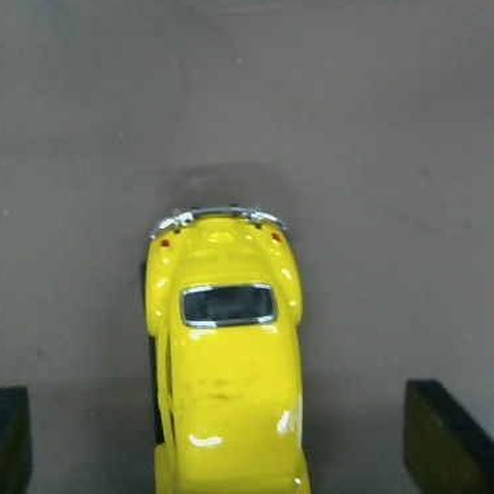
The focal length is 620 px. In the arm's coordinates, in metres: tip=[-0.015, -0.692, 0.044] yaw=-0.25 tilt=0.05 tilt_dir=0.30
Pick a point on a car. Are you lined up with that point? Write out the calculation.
Car: pixel (225, 389)
Where the gripper would land: (211, 393)
Gap right in the picture ≈ 0.004 m
Gap up in the picture ≈ 0.001 m
Picture right, in the arm's axes = (cos(yaw), sin(yaw)) = (cos(-0.25), sin(-0.25)) = (0.969, -0.247)
Picture up, in the arm's axes = (-sin(yaw), cos(yaw)) = (0.247, 0.969)
Move = gap right · picture right + gap up · picture up = 0.004 · (0.969, -0.247) + 0.001 · (0.247, 0.969) = (0.004, 0.000) m
New position = tip + move = (-0.015, -0.692) + (0.004, 0.000) = (-0.011, -0.692) m
Distance to move = √(0.004² + 0.000²) = 0.004 m
Lined up (within 0.02 m)? 0.004 < 0.02, so yes
